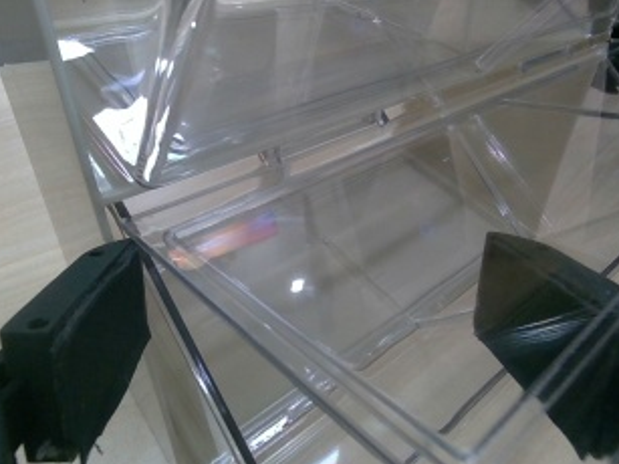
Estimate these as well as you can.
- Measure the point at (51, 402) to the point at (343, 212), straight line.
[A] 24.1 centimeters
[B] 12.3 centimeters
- [A] 24.1 centimeters
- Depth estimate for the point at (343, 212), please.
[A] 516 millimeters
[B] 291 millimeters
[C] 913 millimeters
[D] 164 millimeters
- [B] 291 millimeters
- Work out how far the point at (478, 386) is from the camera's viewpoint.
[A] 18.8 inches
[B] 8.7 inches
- [B] 8.7 inches
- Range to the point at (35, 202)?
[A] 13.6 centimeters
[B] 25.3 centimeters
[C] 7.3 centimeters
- [B] 25.3 centimeters
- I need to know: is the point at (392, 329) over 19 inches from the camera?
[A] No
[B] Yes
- [A] No
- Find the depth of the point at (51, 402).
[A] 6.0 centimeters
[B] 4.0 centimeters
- [A] 6.0 centimeters
